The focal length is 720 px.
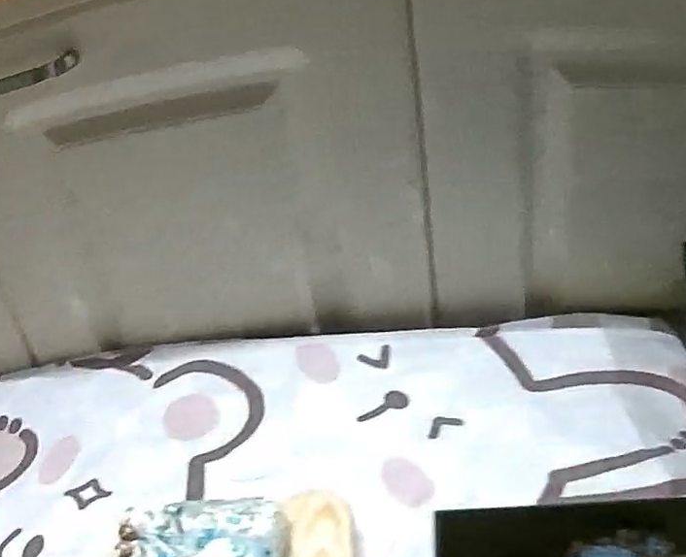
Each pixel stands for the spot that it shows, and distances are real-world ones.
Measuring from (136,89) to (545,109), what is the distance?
0.267 metres

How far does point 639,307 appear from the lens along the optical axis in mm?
534

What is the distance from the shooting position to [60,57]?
0.440m

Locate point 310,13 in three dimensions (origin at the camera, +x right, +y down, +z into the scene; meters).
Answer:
(-0.021, -0.167, 0.431)

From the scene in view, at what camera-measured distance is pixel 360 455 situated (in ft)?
1.480

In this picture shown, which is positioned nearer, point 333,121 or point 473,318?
point 333,121

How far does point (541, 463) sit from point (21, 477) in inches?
14.36

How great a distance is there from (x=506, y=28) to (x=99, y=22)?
0.255 m

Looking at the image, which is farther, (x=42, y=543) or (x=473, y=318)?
(x=473, y=318)

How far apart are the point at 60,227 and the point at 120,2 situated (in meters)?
0.181

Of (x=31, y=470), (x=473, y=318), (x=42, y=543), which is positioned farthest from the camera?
(x=473, y=318)

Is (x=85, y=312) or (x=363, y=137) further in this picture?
(x=85, y=312)

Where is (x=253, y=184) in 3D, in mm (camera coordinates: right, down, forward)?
(-62, -66, 500)

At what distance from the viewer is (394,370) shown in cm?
51.3

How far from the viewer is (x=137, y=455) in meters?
0.480

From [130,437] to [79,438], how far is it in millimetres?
44

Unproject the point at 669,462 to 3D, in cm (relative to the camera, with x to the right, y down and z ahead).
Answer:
(20.3, 10.8, 40.5)

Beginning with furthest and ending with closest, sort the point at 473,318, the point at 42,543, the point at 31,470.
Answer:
the point at 473,318 → the point at 31,470 → the point at 42,543

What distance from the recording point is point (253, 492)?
1.434 ft

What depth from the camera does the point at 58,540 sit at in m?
0.420

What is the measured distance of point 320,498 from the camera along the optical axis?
395 millimetres

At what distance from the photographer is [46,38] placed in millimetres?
436

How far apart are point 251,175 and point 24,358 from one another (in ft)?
0.876
